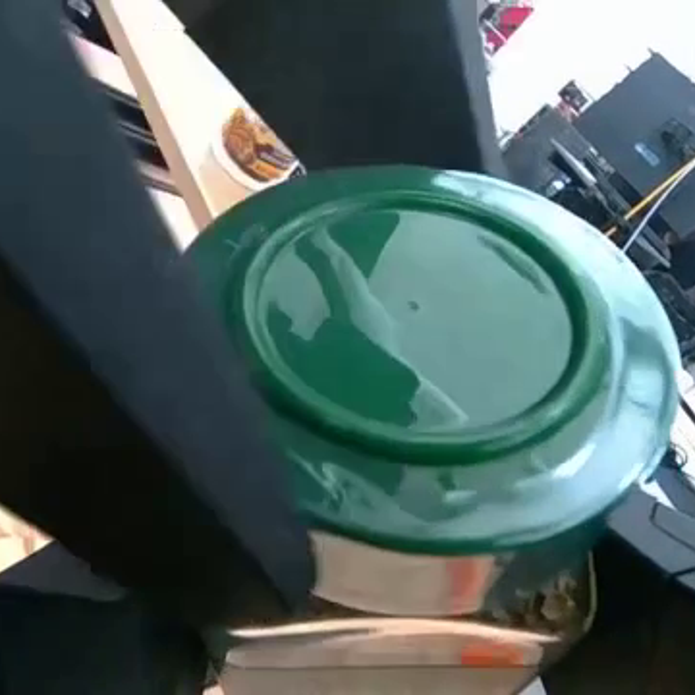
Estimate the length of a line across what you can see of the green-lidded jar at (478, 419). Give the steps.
Actual size ≈ 4.5 cm
Edge pixels: (383, 168), (539, 580)
Size in the image = √((539 - 383)² + (580 - 168)²) = 441 px
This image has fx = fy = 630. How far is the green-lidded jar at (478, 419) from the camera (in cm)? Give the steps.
Distance = focal length × actual size / size in the image = 630 × 4.5 / 441 = 6.4 cm
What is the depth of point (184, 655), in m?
0.072
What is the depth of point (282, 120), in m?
0.091
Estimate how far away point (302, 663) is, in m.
0.066
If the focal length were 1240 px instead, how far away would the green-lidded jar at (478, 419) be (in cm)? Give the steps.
Distance = focal length × actual size / size in the image = 1240 × 4.5 / 441 = 12.7 cm
